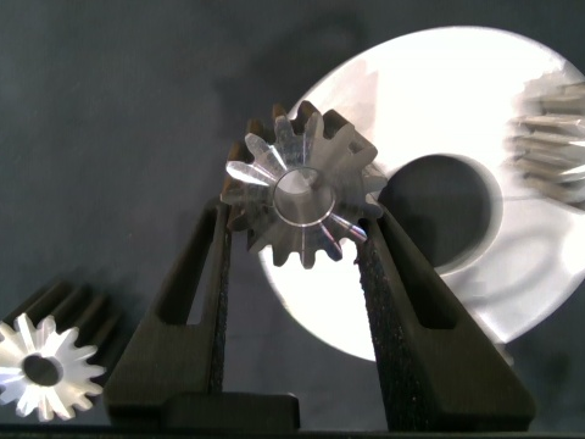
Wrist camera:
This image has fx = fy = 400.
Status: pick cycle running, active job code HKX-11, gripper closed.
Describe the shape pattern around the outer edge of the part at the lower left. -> Evenly spaced radiating teeth
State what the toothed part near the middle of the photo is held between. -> It is held between the two black gripper fingers.
What's the distance to the spot seen at column 42, row 365 from the camera position? Measure in inches. -> 5.8 inches
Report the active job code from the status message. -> The active job code is HKX-11.
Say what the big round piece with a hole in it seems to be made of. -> It seems to be made of shiny silver metal.
